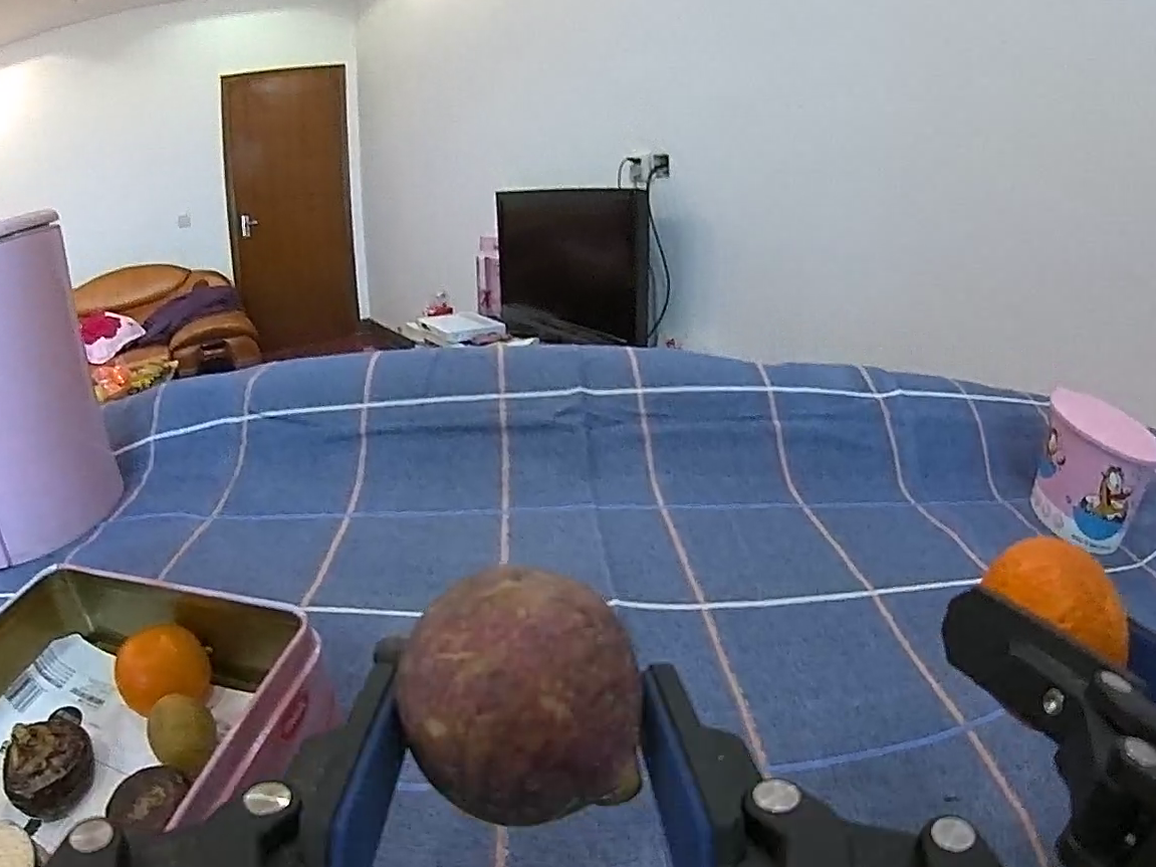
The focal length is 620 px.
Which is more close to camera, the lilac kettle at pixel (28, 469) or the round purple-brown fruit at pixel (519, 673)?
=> The round purple-brown fruit is nearer the lens.
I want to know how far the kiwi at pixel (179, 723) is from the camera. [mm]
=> Close to 175 mm.
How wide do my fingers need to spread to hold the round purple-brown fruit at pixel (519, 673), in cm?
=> It measures about 4.1 cm.
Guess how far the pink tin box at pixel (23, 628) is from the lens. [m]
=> Approximately 0.197 m.
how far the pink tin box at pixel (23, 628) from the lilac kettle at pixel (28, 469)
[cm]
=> Somewhere around 15.3 cm.
